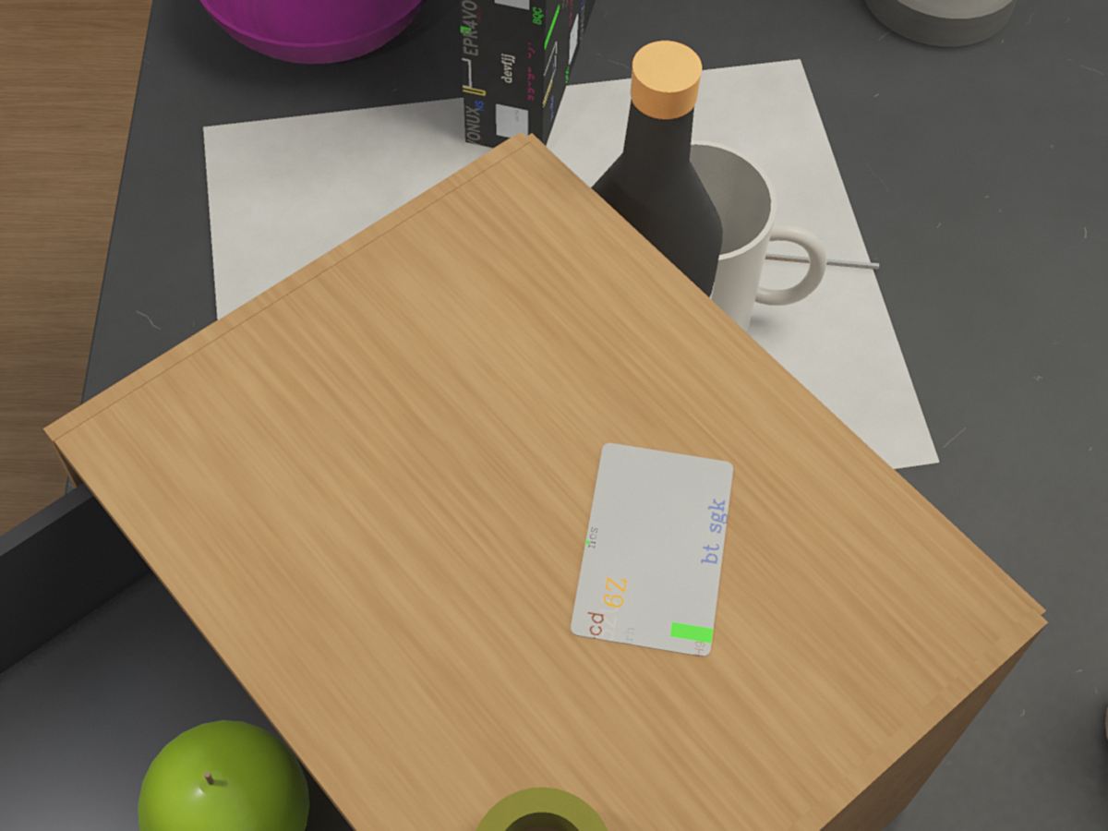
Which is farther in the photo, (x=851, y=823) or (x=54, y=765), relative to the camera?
(x=54, y=765)

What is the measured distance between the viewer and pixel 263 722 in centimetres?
68.1

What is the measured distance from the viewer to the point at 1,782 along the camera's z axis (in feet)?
2.181

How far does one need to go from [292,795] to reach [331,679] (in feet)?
0.247

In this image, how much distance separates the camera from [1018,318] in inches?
38.07

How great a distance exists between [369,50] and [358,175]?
9.0 centimetres

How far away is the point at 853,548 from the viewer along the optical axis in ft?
1.979

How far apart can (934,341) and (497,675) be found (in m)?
0.486

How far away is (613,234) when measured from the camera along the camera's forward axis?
681mm

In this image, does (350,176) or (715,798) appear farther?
(350,176)

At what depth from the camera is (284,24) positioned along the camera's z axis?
1077 millimetres

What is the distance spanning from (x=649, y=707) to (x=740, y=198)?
1.400 feet

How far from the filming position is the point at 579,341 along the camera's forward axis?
0.651m

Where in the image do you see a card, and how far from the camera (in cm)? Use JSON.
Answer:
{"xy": [654, 550], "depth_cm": 60.0}

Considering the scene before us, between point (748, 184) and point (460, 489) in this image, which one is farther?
point (748, 184)

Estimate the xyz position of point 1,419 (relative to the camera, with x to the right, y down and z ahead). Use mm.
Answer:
(-585, 4, 1608)

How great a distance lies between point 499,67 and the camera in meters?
0.956

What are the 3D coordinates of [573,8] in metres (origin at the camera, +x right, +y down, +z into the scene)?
(0.013, -0.270, 1.008)
